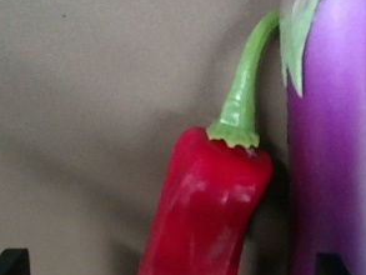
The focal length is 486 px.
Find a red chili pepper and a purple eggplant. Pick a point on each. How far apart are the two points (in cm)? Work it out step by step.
Red chili pepper: pixel (194, 269), depth ≈ 14.9 cm
Purple eggplant: pixel (347, 154), depth ≈ 14.3 cm
Offset in the image plane ≈ 5.8 cm
Depth offset = 14.9 - 14.3 = 0.6 cm
Total distance = √(offset in the image plane² + depth offset²) = √(5.8² + 0.6²) = 5.8 cm
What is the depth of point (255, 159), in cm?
15.3
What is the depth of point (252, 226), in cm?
18.7
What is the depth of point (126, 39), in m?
0.17
